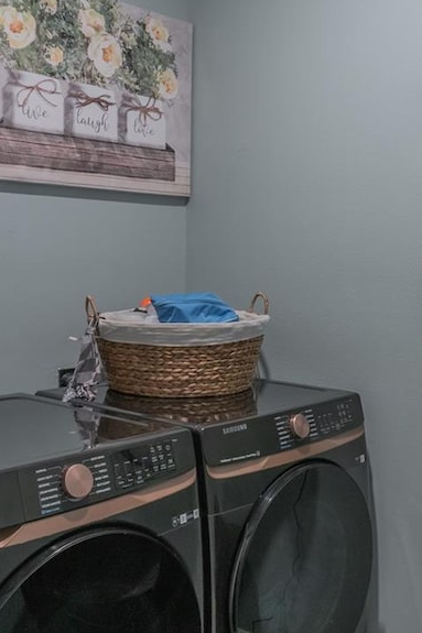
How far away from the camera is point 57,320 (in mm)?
2341

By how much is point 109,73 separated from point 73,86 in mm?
143

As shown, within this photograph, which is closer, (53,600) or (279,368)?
(53,600)

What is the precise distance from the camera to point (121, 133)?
8.03 feet

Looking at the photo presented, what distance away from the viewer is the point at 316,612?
1.96 meters

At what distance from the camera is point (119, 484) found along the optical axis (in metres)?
1.49

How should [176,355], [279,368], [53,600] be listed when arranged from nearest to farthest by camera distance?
[53,600], [176,355], [279,368]

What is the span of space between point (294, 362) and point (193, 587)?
0.94 metres

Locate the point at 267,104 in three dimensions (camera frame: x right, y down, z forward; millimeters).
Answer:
(176, -663, 2427)

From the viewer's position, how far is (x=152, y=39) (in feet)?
8.24

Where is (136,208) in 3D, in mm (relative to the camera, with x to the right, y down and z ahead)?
(-243, -351, 2543)

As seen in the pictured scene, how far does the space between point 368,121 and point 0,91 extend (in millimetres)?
1023

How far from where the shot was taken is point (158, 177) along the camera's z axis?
2.57m

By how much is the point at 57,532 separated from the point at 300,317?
46.6 inches

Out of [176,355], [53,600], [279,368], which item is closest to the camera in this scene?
[53,600]

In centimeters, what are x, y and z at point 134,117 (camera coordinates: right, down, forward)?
(-24, -63, 249)

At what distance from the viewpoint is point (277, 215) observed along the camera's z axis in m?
2.41

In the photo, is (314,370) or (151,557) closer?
(151,557)

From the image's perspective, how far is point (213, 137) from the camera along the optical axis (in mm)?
2605

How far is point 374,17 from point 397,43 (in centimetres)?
11

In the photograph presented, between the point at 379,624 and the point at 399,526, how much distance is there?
1.03ft

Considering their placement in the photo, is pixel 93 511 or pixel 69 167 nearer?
pixel 93 511

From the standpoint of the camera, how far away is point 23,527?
134cm
